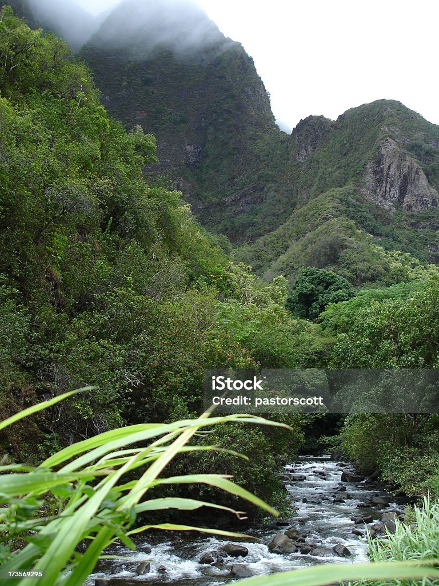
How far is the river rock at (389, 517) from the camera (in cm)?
988.3
